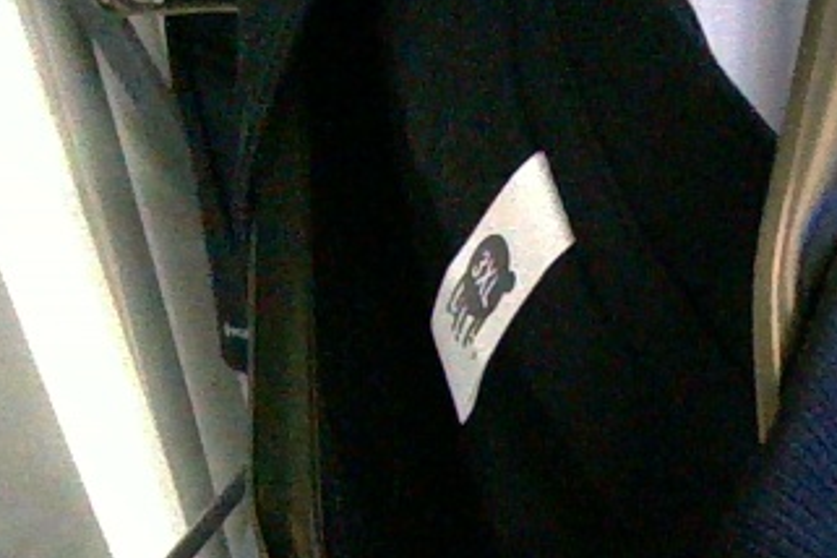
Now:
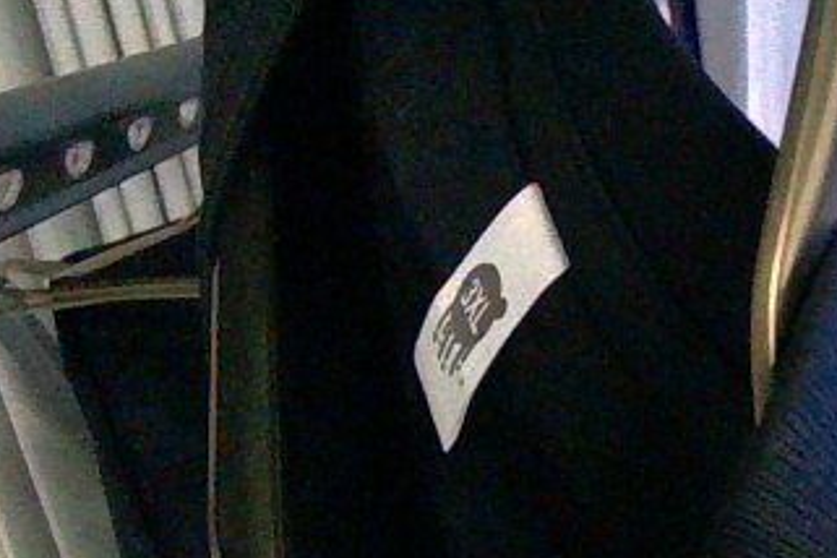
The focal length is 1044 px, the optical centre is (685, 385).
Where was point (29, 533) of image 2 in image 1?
[132, 255]
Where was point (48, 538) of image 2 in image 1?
[148, 263]
